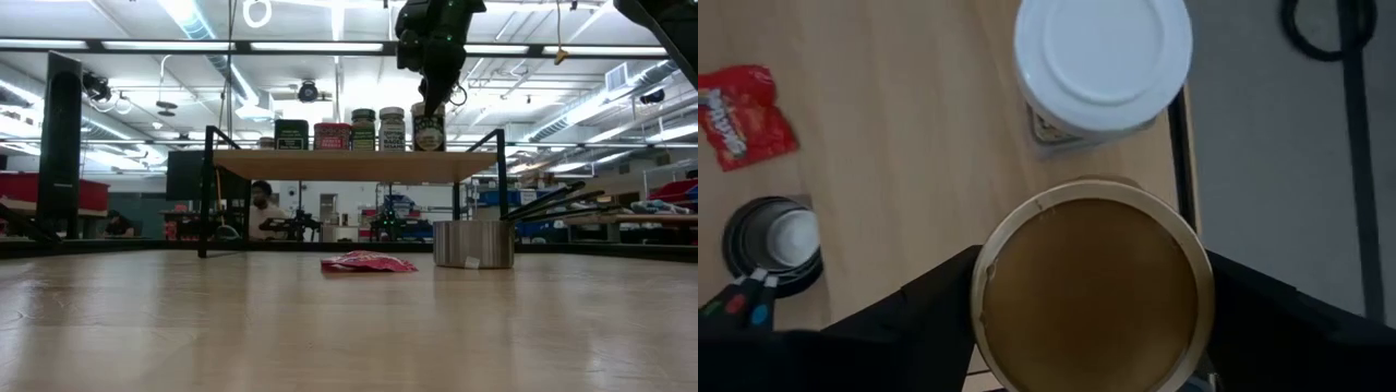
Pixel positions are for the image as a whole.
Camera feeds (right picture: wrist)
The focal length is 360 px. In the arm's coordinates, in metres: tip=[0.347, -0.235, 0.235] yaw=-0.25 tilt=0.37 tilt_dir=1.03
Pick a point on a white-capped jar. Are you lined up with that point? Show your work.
White-capped jar: at (1101, 60)
Where the gripper would land: (1086, 258)
Gap right in the image: about 0.000 m
Gap up in the image: about 0.053 m
Image right, in the arm's axes = (cos(yaw), sin(yaw)) = (cos(-0.25), sin(-0.25)) = (0.969, -0.247)
Image up, in the arm's axes = (-sin(yaw), cos(yaw)) = (0.247, 0.969)
Move = gap right * image right + gap up * image up = 0.000 * (0.969, -0.247) + 0.053 * (0.247, 0.969) = (0.013, 0.051) m
Goal = tip + move = (0.347, -0.235) + (0.013, 0.051) = (0.360, -0.184) m
Length of the move = sqrt(0.013^2 + 0.051^2) = 0.053 m
Lined up (within 0.02 m)? 0.053 >= 0.02, so no
